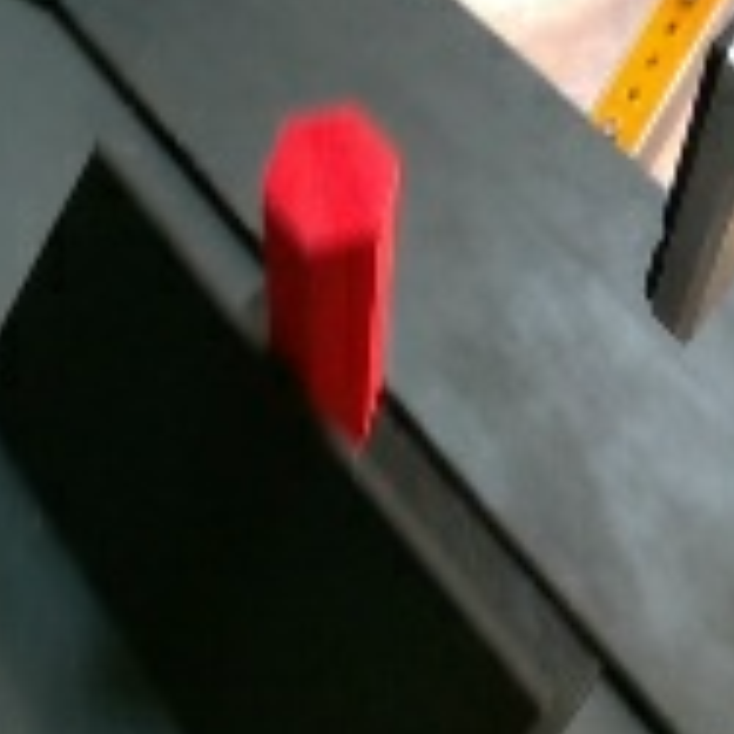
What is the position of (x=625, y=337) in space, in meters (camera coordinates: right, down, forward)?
(0.125, -0.011, 0.439)

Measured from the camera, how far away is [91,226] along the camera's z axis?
187 mm

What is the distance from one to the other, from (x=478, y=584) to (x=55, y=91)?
0.281 meters

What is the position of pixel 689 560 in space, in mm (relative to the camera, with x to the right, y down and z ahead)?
(137, 61, 388)

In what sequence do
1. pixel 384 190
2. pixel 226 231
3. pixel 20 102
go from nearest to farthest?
pixel 384 190 → pixel 20 102 → pixel 226 231

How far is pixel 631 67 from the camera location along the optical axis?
1.819 feet

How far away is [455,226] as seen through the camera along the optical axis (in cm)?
46.1

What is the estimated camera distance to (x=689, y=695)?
361 millimetres

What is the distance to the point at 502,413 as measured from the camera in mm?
412

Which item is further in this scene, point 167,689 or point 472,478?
point 472,478

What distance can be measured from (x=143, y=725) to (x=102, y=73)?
38.6 centimetres

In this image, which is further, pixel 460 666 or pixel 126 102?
pixel 126 102

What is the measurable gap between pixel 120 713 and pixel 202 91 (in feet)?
1.183

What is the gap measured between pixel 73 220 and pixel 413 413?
237 mm

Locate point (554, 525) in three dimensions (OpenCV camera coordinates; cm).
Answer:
(8.0, 5.0, 39.0)

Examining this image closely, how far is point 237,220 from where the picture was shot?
45.1cm

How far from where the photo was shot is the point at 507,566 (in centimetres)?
22.7

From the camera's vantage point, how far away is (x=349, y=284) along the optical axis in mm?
150

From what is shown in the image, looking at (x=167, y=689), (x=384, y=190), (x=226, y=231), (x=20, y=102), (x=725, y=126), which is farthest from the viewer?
(x=226, y=231)

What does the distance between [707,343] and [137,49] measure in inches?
12.59

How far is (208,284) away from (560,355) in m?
0.283

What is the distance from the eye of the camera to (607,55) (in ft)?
2.010
